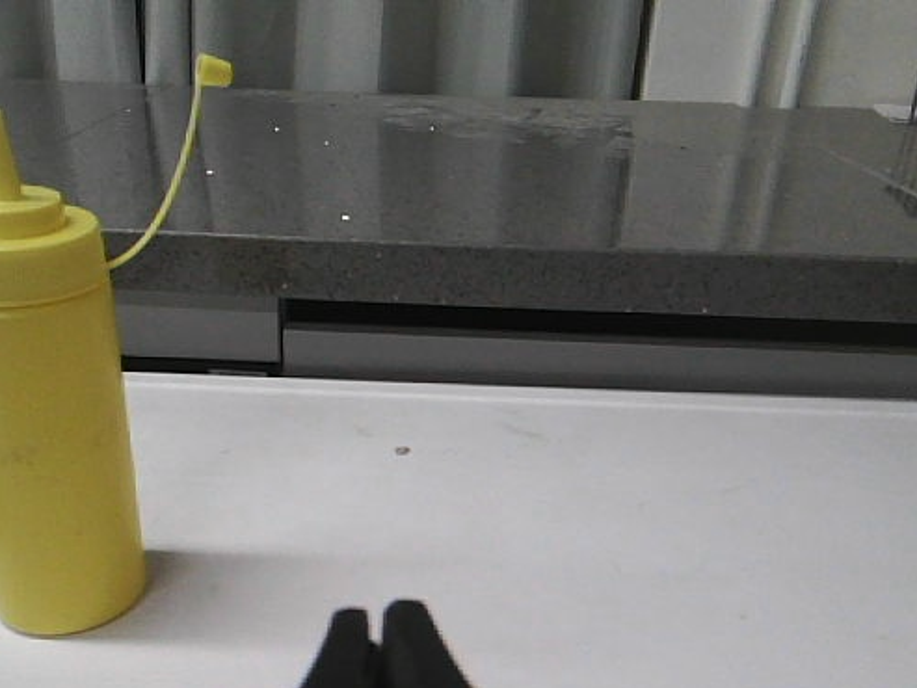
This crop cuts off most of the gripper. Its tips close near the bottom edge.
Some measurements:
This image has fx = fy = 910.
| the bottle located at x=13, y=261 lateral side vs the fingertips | left |
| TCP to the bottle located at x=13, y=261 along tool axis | 20.2 cm |
